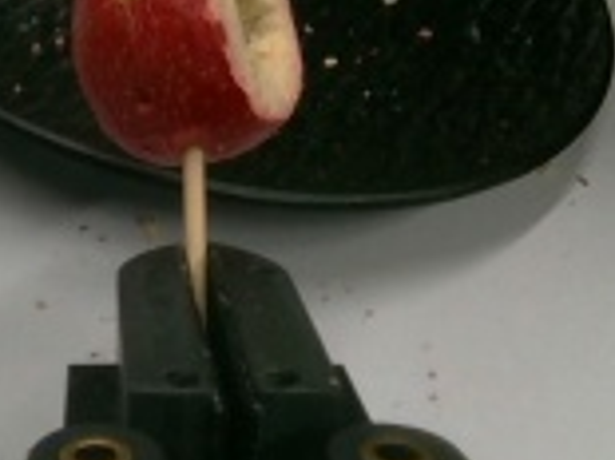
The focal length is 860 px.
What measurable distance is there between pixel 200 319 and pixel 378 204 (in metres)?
0.088

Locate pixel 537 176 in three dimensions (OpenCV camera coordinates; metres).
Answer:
(0.055, -0.013, 0.234)

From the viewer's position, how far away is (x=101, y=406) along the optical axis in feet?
0.276

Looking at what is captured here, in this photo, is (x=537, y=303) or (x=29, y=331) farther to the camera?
(x=537, y=303)

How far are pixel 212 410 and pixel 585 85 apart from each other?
0.173 meters

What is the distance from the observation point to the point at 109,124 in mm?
98

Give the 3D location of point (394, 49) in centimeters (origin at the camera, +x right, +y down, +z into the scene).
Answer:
(2.1, -4.6, 23.4)

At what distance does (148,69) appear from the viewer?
9.2cm

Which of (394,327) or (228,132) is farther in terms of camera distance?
(394,327)

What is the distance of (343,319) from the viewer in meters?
0.182

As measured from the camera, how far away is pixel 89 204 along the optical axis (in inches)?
7.12

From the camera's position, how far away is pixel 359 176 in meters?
0.182

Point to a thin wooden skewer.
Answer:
(192, 200)

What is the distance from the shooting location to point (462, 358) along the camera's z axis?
186 mm

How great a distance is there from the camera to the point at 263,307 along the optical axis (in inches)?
3.61

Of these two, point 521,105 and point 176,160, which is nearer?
point 176,160
